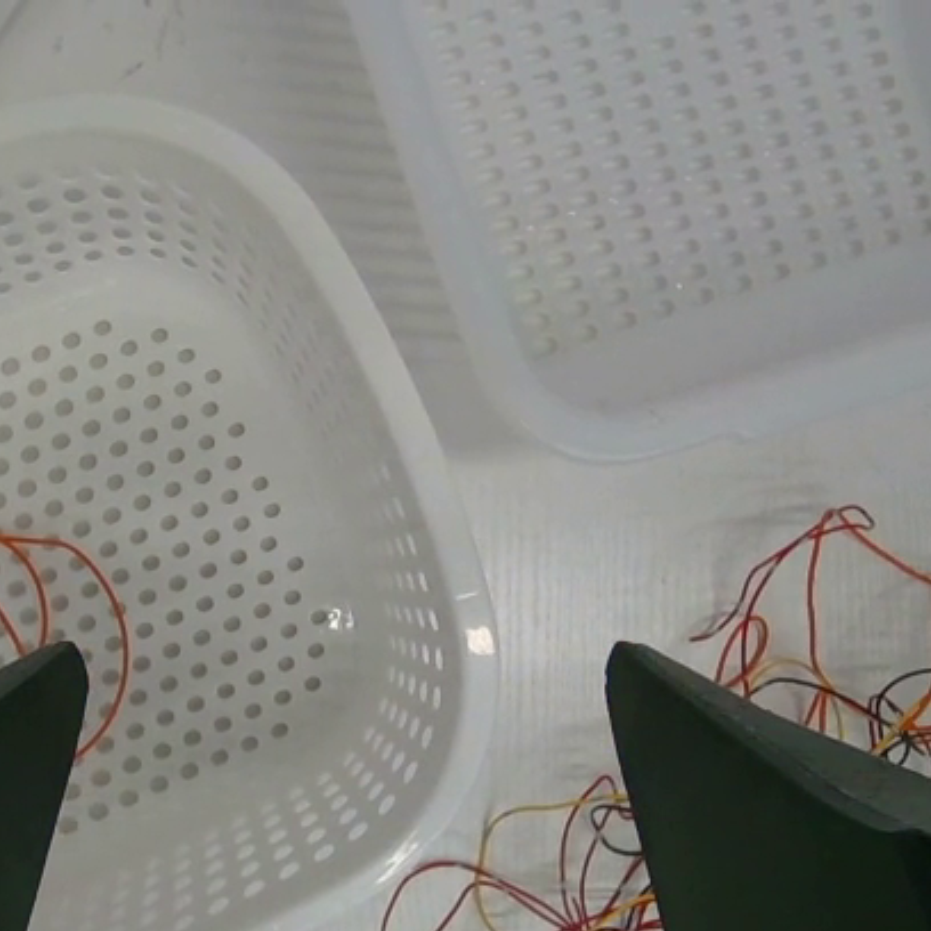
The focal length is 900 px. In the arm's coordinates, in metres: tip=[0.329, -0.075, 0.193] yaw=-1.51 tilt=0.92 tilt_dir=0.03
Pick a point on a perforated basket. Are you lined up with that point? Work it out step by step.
Perforated basket: pixel (69, 318)
Where the gripper would land, going straight down: (327, 624)
Error right in the picture ≈ -0.093 m
Error up in the picture ≈ 0.110 m
Picture right, in the arm's axes = (cos(yaw), sin(yaw)) = (cos(-1.51), sin(-1.51)) = (0.061, -0.998)
Picture up, in the arm's axes = (-sin(yaw), cos(yaw)) = (0.998, 0.061)
Move = error right × picture right + error up × picture up = -0.093 × (0.061, -0.998) + 0.110 × (0.998, 0.061) = (0.104, 0.100) m
New position = tip + move = (0.329, -0.075) + (0.104, 0.100) = (0.433, 0.025) m
Length of the move = √(0.104² + 0.100²) = 0.144 m
Lined up (within 0.02 m)? 0.144 ≥ 0.02, so no
